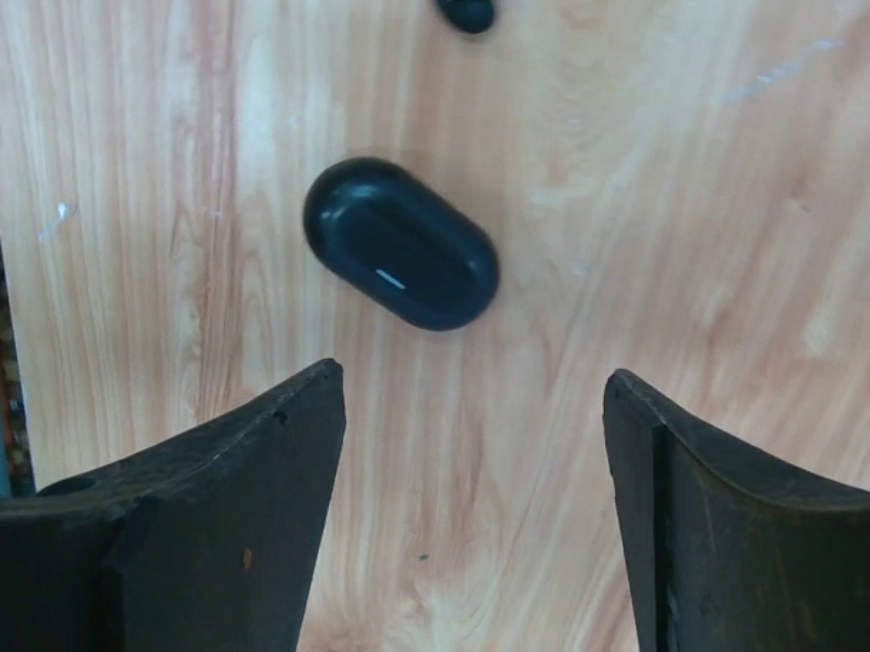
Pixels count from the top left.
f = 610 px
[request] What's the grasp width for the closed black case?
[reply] 3.8 cm
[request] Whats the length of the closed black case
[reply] 6.6 cm
